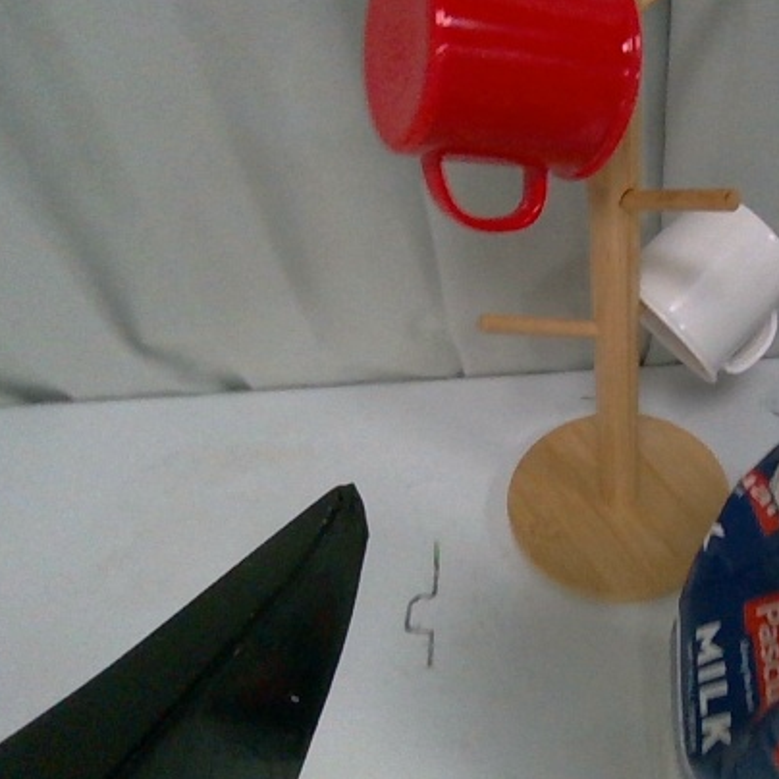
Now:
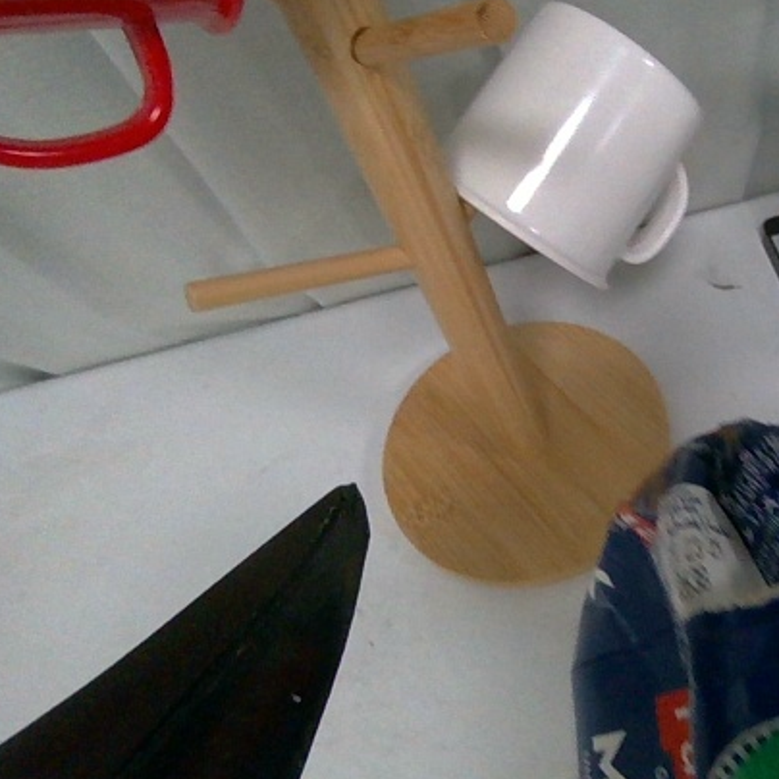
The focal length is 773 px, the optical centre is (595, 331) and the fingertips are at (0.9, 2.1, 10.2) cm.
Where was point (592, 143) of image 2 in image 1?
[727, 281]
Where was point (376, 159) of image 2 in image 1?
[607, 263]
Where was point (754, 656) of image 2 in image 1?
out of view
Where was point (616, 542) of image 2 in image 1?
[732, 505]
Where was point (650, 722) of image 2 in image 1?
[739, 617]
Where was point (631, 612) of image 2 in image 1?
[734, 552]
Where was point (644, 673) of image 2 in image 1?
[738, 591]
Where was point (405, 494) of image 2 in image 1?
[523, 518]
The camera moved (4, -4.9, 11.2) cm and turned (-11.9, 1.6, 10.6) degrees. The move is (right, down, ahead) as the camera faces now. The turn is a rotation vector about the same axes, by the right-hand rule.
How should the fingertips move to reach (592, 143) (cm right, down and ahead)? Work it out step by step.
Match in image 1: (727, 281)
Lens distortion: small
With the camera's turn undone = (727, 281) rotated by (11.9, -1.6, -10.6) degrees = (683, 94)
Disparity in x = 683 - 592 = 91 px
Pixels from centre = 683 - 595 = 88 px
Depth = (focal length * move right - pixels from centre * move ahead) / disparity = (773 * 4 - 88 * 11.2) / 91 = (3092 - 985.6) / 91 = 2106.4 / 91 = 23.1 cm
Right of the camera = (x - centre x) * depth / focal length = (592 - 595) * 23.1 / 773 = -0.1 cm
Down from the camera = (y - centre y) * depth / focal length = (143 - 331) * 23.1 / 773 = -5.6 cm
From the fingertips = (right, down, depth) - fingertips = (-0.1, -5.6, 23.1) - (0.9, 2.1, 10.2) = (-1.0, -7.7, 12.9) cm
Would the fingertips close on that exact spot? no
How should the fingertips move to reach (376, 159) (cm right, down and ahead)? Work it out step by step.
Match in image 1: (607, 263)
Lens distortion: small
With the camera's turn undone = (607, 263) rotated by (11.9, -1.6, -10.6) degrees = (557, 98)
Disparity in x = 557 - 376 = 181 px
Pixels from centre = 557 - 595 = -38 px
Depth = (focal length * move right - pixels from centre * move ahead) / disparity = (773 * 4 - (-38) * 11.2) / 181 = (3092 - (-425.6)) / 181 = 3517.6 / 181 = 19.4 cm
Right of the camera = (x - centre x) * depth / focal length = (376 - 595) * 19.4 / 773 = -5.5 cm
Down from the camera = (y - centre y) * depth / focal length = (159 - 331) * 19.4 / 773 = -4.3 cm
From the fingertips = (right, down, depth) - fingertips = (-5.5, -4.3, 19.4) - (0.9, 2.1, 10.2) = (-6.4, -6.4, 9.2) cm
Would the fingertips close on that exact spot? no
